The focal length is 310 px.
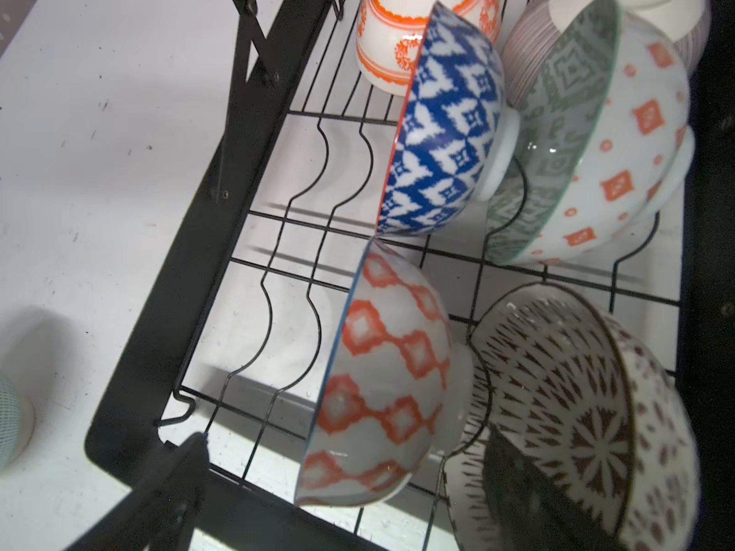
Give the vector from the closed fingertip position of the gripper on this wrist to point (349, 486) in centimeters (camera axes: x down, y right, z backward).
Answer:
(1.7, 0.1, -0.9)

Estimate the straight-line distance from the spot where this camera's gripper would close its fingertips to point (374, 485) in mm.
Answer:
23

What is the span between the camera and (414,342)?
108mm

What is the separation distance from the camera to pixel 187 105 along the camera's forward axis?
30.9 cm

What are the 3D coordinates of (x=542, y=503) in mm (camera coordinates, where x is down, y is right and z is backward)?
(46, 37, -69)

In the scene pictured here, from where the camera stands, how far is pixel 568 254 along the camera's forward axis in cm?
14.9

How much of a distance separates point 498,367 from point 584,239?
78 mm

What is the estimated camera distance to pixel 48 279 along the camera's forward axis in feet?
0.897

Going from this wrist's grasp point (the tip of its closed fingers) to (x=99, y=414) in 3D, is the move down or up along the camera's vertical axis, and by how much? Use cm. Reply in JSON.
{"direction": "down", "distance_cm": 1.9}

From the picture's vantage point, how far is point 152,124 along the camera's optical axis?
0.310 m

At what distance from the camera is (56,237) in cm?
28.7

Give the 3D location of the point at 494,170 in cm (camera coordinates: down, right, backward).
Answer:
(-4.9, 6.3, -15.9)

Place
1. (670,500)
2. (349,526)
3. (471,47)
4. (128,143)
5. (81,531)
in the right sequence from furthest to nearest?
(128,143) → (81,531) → (349,526) → (471,47) → (670,500)

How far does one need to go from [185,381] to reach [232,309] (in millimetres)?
61

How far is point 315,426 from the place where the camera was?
97 mm

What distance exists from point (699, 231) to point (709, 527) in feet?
0.433

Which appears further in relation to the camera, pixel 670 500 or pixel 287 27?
pixel 287 27

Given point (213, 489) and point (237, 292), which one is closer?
point (213, 489)

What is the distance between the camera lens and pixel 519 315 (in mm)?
165

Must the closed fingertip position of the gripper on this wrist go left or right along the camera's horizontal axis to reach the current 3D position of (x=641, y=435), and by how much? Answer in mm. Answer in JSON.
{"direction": "right", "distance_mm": 74}

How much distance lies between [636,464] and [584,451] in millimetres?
81

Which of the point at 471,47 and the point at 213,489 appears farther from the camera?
the point at 213,489

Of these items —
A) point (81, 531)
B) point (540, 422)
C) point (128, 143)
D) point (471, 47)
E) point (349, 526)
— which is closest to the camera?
point (471, 47)

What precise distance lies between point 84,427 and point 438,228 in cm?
30.0

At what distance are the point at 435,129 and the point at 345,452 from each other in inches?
4.73

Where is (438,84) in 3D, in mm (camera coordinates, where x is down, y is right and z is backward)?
(-73, 28, -128)

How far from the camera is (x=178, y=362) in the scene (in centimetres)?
19.8
